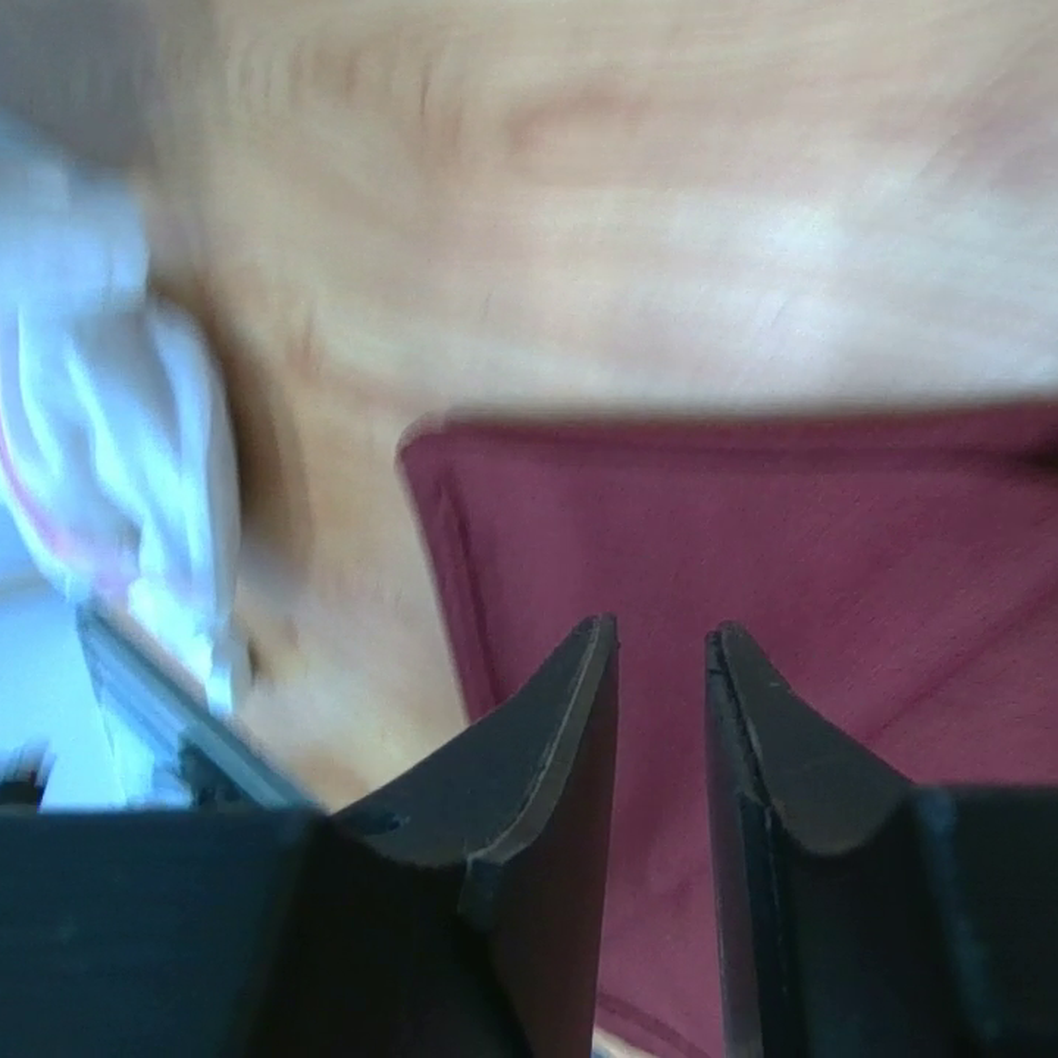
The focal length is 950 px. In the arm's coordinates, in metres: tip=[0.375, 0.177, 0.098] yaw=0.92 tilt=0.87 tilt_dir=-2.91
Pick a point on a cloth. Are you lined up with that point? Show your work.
Cloth: at (974, 563)
Going straight down, the gripper lands at: (919, 496)
Error right in the image ~ 0.015 m
Error up in the image ~ -0.013 m
Image right, in the arm's axes = (cos(yaw), sin(yaw)) = (cos(0.92), sin(0.92)) = (0.606, 0.796)
Image up, in the arm's axes = (-sin(yaw), cos(yaw)) = (-0.796, 0.606)
Move = error right * image right + error up * image up = 0.015 * (0.606, 0.796) + (-0.013) * (-0.796, 0.606) = (0.019, 0.004) m
New position = tip + move = (0.375, 0.177) + (0.019, 0.004) = (0.394, 0.181) m
Distance to move = sqrt(0.019**2 + 0.004**2) = 0.019 m
Lined up (within 0.02 m)? 0.019 < 0.02, so yes
